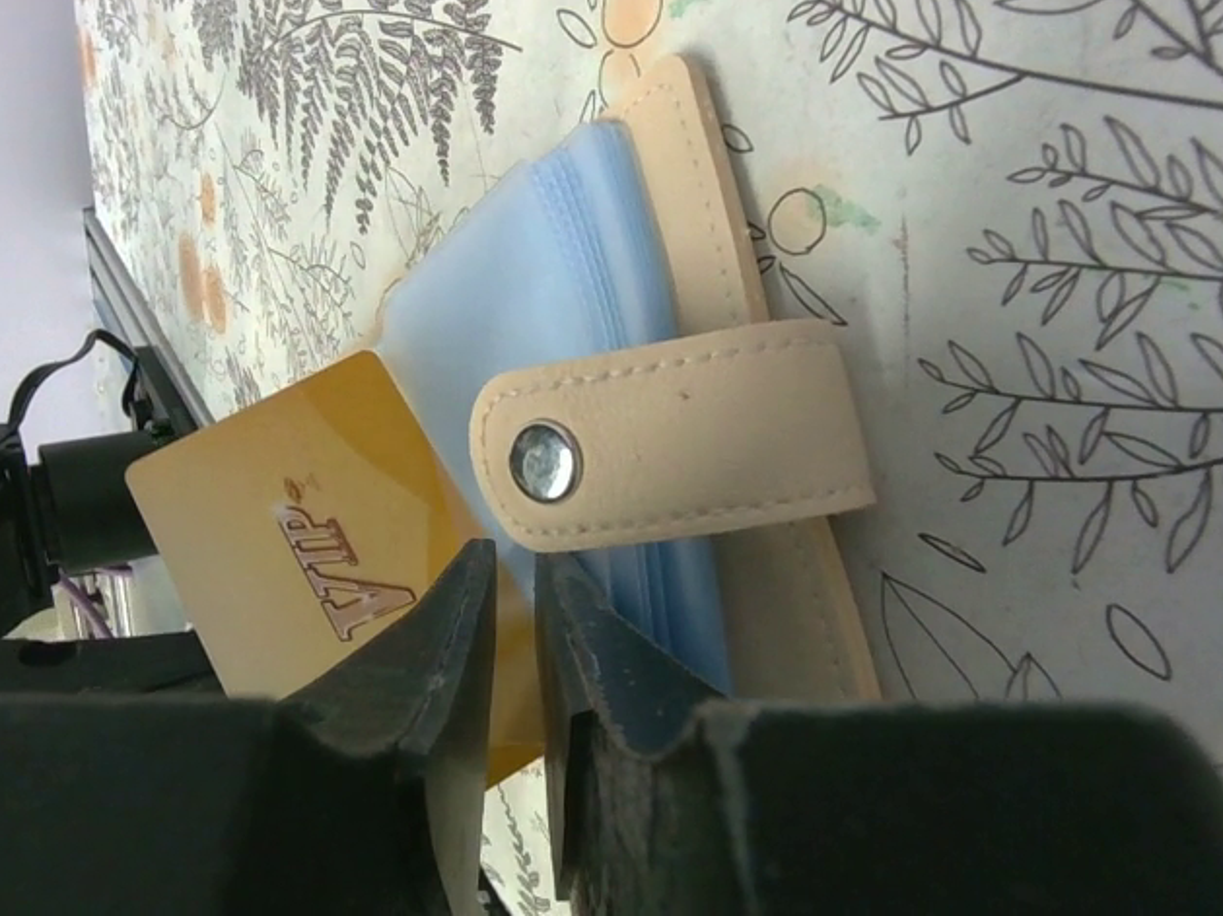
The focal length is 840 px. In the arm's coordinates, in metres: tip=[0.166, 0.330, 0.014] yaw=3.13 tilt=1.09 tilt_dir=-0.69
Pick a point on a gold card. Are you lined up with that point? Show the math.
Gold card: pixel (304, 512)
Spot straight below the gripper: (569, 548)
Error right in the image ≈ -0.033 m
Error up in the image ≈ 0.005 m
Image right, in the arm's axes = (cos(yaw), sin(yaw)) = (cos(3.13), sin(3.13)) = (-1.000, 0.012)
Image up, in the arm's axes = (-sin(yaw), cos(yaw)) = (-0.012, -1.000)
Move = error right * image right + error up * image up = -0.033 * (-1.000, 0.012) + 0.005 * (-0.012, -1.000) = (0.033, -0.005) m
Target = tip + move = (0.166, 0.330) + (0.033, -0.005) = (0.199, 0.325) m
Length of the move = sqrt(0.033^2 + (-0.005)^2) = 0.033 m
Lined up (within 0.02 m)? 0.033 >= 0.02, so no
